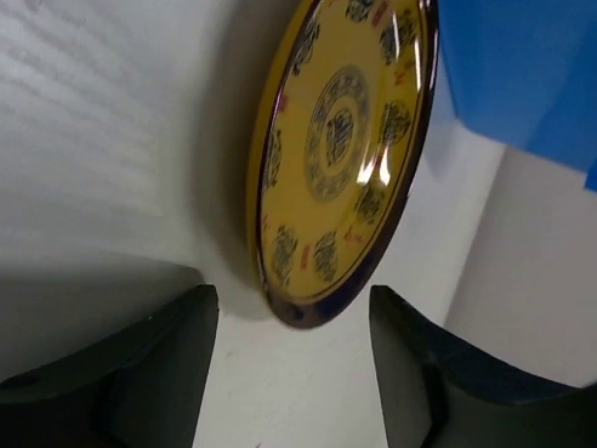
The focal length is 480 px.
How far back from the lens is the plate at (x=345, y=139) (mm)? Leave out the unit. 201
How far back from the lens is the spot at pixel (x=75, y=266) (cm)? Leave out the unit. 10.8
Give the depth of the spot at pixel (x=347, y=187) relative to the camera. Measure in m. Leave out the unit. 0.218
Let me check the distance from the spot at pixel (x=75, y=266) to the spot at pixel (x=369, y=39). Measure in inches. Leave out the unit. 5.6
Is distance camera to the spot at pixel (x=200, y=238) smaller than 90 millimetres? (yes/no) no
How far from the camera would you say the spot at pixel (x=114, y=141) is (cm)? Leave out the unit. 10.8
